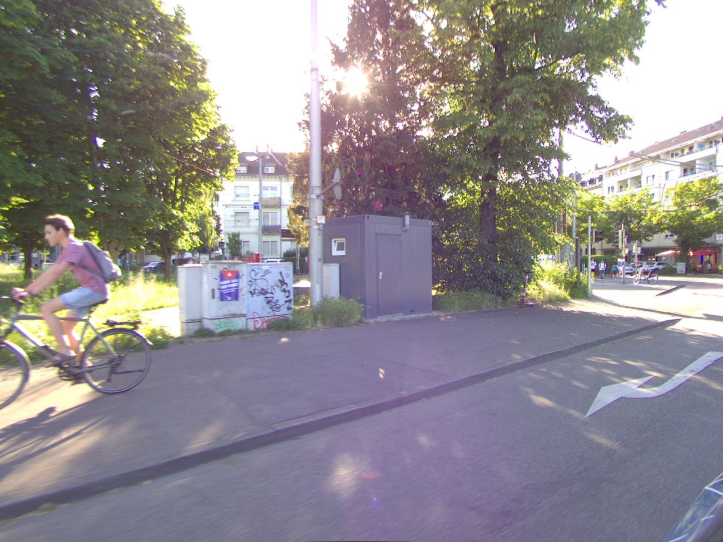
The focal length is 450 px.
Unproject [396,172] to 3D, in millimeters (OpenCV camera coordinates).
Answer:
(1398, -3874, 18244)

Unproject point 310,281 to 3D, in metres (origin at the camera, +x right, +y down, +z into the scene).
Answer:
(-1.20, 0.23, 10.61)

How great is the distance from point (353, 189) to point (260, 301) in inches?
380

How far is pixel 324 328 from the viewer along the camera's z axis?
942 centimetres

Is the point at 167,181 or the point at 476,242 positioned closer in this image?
the point at 476,242

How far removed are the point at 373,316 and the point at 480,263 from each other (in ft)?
18.8

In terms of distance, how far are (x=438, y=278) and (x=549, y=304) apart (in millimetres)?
3821

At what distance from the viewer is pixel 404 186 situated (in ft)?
52.7

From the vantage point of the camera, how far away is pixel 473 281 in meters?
15.7

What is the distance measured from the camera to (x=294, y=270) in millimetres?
10130

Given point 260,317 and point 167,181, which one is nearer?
point 260,317

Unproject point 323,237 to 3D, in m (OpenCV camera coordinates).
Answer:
(-1.06, -0.89, 12.57)

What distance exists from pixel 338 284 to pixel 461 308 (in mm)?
3873

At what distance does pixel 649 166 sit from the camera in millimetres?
69122

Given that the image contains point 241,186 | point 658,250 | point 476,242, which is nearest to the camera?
point 476,242

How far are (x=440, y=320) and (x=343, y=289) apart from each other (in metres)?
2.71

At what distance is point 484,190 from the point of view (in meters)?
17.0

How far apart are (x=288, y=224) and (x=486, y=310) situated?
34.9ft

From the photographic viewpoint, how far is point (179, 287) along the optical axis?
29.5 feet

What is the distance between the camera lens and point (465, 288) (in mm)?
15512

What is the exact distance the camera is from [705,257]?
195 feet

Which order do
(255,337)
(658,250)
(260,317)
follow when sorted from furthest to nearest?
(658,250)
(260,317)
(255,337)

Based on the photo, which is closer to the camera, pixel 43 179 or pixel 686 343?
pixel 686 343
